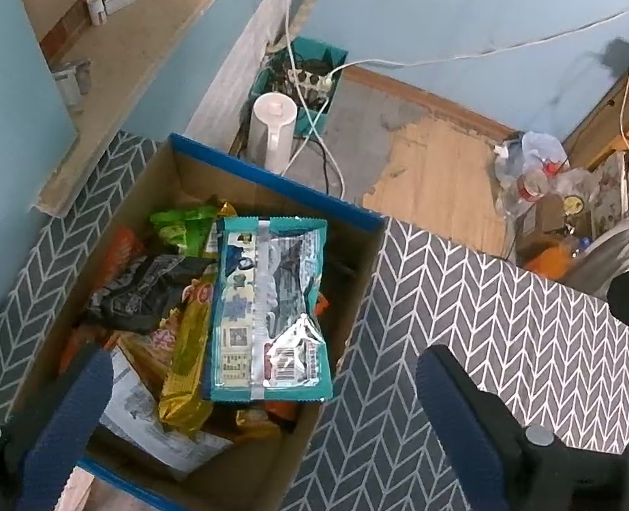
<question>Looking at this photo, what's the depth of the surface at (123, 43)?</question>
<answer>19.6 inches</answer>
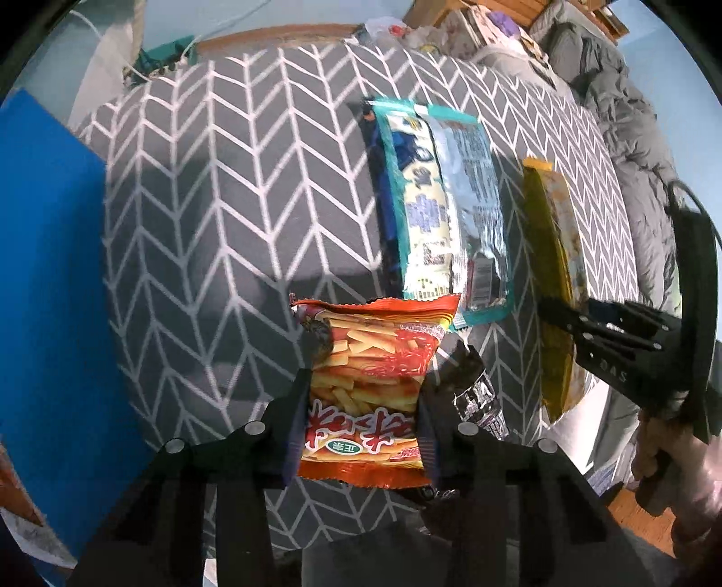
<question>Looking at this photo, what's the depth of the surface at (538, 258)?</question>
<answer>7.7 inches</answer>
